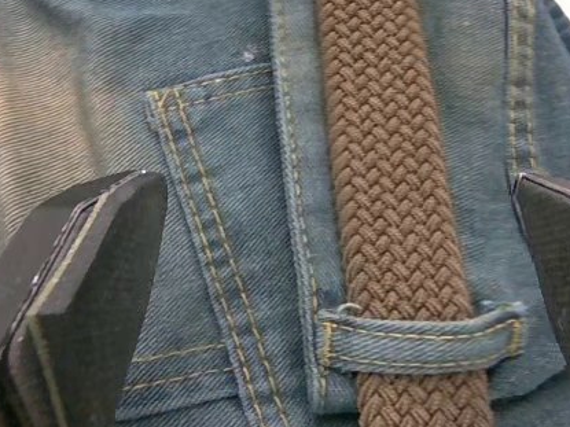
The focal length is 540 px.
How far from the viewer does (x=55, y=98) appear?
0.137 m

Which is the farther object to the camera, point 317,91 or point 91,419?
point 317,91

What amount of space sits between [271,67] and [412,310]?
2.91 inches

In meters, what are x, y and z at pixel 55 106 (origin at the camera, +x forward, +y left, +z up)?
(0.136, 0.057, 0.027)

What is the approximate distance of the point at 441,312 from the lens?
113mm

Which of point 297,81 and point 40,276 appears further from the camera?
point 297,81

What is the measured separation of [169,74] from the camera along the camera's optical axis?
0.143 metres

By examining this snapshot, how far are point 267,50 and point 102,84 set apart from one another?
0.044 metres

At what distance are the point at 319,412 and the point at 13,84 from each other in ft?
0.348

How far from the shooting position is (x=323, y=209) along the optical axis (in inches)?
4.98

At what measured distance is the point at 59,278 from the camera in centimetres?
6.5

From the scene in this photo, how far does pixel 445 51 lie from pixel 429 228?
57 mm

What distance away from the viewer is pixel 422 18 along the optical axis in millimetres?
149

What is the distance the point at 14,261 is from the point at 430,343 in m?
0.079

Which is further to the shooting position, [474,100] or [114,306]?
[474,100]

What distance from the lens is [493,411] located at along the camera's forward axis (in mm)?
120

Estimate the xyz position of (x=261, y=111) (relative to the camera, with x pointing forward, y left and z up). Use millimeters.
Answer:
(141, 6, 27)

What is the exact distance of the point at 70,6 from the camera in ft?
0.474

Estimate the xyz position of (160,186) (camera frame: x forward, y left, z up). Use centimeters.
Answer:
(9.6, 2.2, 0.5)

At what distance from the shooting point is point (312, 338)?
0.382ft

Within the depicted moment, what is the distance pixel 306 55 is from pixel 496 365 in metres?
0.087
